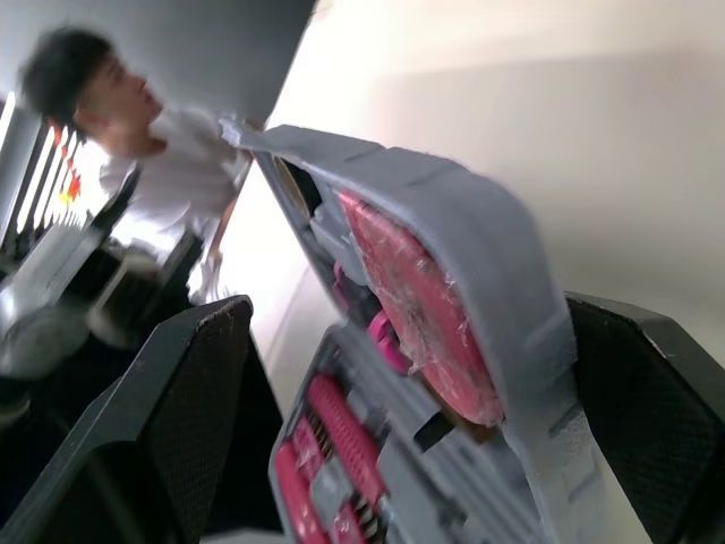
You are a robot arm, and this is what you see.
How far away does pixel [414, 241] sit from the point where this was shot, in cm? approximately 7.6 centimeters
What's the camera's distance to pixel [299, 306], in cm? approximately 41.1 centimeters
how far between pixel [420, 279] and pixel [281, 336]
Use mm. approximately 368 millimeters
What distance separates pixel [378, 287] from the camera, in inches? approximately 4.5 inches
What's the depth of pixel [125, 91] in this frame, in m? approximately 0.888 meters
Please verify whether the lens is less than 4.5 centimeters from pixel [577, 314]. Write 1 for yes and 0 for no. 0
